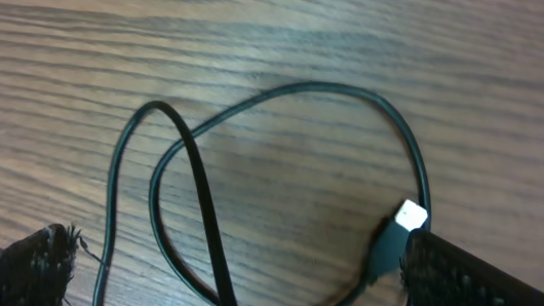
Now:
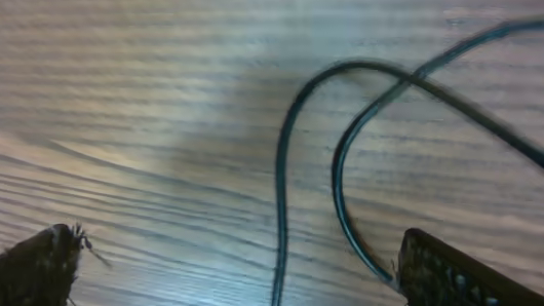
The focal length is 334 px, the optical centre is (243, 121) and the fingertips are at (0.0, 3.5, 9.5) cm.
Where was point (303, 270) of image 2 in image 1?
[125, 264]
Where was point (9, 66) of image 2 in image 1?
out of view
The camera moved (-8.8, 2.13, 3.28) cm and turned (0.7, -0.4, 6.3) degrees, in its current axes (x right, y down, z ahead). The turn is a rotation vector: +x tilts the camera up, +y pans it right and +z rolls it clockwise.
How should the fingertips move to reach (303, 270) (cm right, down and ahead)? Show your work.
Match in image 1: (125, 264)
Lens distortion: small
Corrected for the turn = (125, 264) rotated by (-0.7, 0.4, -6.3) degrees = (144, 281)
Parallax in x = 144 - 303 = -159 px
Pixels from centre = 144 - 243 = -99 px
Depth = (focal length * move right - pixels from centre * move ahead) / parallax = (334 * (-8.8) - (-99) * 3.28) / (-159) = (-2939.2 - (-324.72)) / (-159) = -2614.48 / (-159) = 16.4 cm
Right of the camera = (x - centre x) * depth / focal length = (303 - 243) * 16.4 / 334 = 2.9 cm
Down from the camera = (y - centre y) * depth / focal length = (270 - 121) * 16.4 / 334 = 7.3 cm
From the fingertips = (right, down, depth) - fingertips = (2.9, 7.3, 16.4) - (0.0, 3.5, 9.5) = (2.9, 3.8, 6.9) cm
Would the fingertips close on that exact spot? no
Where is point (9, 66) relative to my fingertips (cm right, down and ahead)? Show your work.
Match in image 1: out of view, so can't triangulate
Depth by eye: about 17.0 cm
Right of the camera = (x - centre x) * depth / focal length = (9 - 243) * 17.0 / 334 = -11.9 cm
Down from the camera = (y - centre y) * depth / focal length = (66 - 121) * 17.0 / 334 = -2.8 cm
From the fingertips = (right, down, depth) - fingertips = (-11.9, -2.8, 17.0) - (0.0, 3.5, 9.5) = (-11.9, -6.3, 7.5) cm
Would the fingertips close on that exact spot? no
